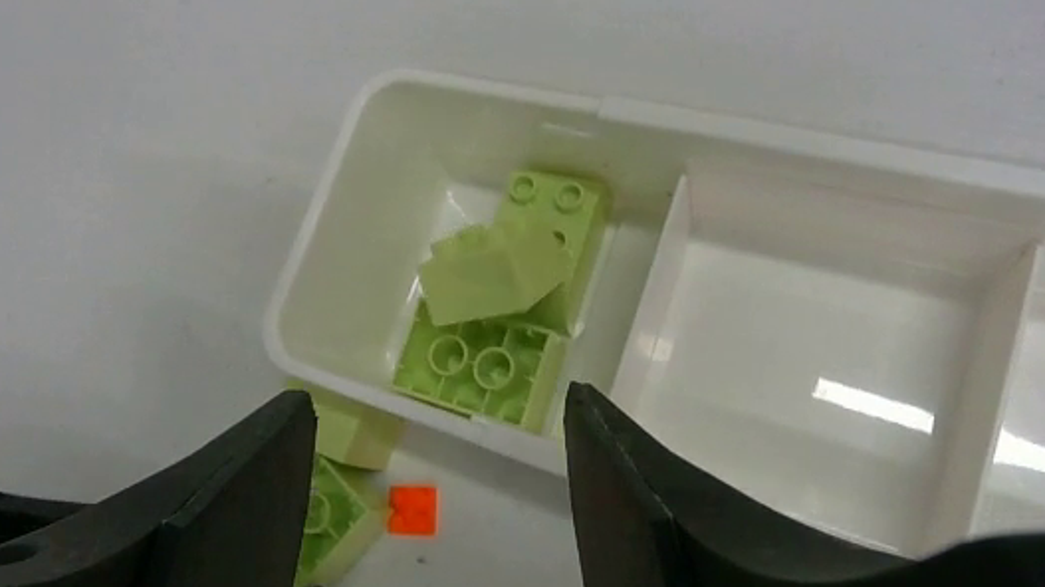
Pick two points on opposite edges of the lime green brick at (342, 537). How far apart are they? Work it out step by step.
Actual span: about 3.7 cm
Edge pixels: (335, 580), (353, 470)
Span in the image = sqrt((353 - 335)^2 + (580 - 470)^2) = 111 px
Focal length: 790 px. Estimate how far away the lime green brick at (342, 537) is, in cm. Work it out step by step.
Distance = focal length * actual span / span in the image = 790 * 3.7 / 111 = 26.3 cm
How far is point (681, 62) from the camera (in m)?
0.28
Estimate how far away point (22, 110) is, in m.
0.39
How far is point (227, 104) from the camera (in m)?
0.34
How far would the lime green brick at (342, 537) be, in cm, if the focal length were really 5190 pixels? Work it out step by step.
Distance = focal length * actual span / span in the image = 5190 * 3.7 / 111 = 173.0 cm
